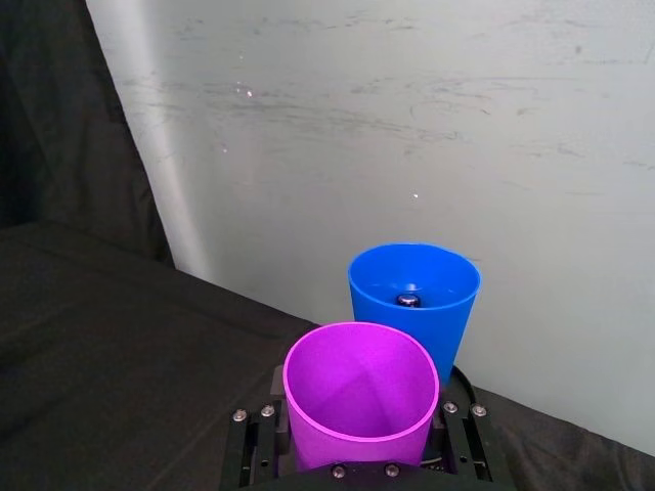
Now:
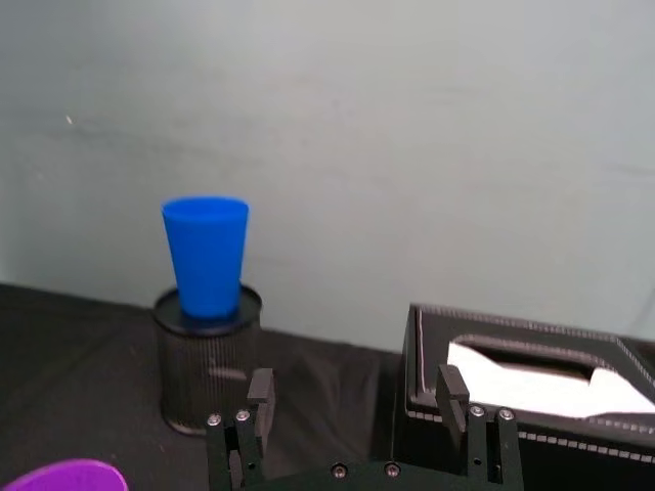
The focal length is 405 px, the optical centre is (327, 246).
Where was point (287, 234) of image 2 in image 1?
[482, 226]
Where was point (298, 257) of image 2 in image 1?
[494, 254]
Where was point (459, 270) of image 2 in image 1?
out of view
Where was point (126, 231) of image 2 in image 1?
[301, 209]
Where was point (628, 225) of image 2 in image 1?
out of view
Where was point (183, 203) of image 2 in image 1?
[374, 257]
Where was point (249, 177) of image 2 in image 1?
[439, 154]
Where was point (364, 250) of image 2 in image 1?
[594, 255]
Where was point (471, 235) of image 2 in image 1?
out of view
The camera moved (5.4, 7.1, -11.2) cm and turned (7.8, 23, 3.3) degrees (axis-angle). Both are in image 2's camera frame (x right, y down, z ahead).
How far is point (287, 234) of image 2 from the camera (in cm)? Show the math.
Same point in image 1: (482, 226)
Lens distortion: small
With the camera's turn undone = (482, 226) rotated by (-7.8, -23, -3.3) degrees = (313, 278)
Disparity in y = 278 − 234 = 44 px
Pixels from centre = 278 − 246 = 32 px
Depth = (focal length × move down − pixels from centre × move ahead) / disparity = (405 × 7.1 − 32 × (-11.2)) / 44 = (2875.5 − (-358.4)) / 44 = 3233.9 / 44 = 73.5 cm
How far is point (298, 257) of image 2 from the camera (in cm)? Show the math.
Same point in image 1: (494, 254)
Lens distortion: small
With the camera's turn undone = (494, 254) rotated by (-7.8, -23, -3.3) degrees = (325, 303)
Disparity in y = 303 − 257 = 46 px
Pixels from centre = 303 − 246 = 57 px
Depth = (focal length × move down − pixels from centre × move ahead) / disparity = (405 × 7.1 − 57 × (-11.2)) / 46 = (2875.5 − (-638.4)) / 46 = 3513.9 / 46 = 76.4 cm
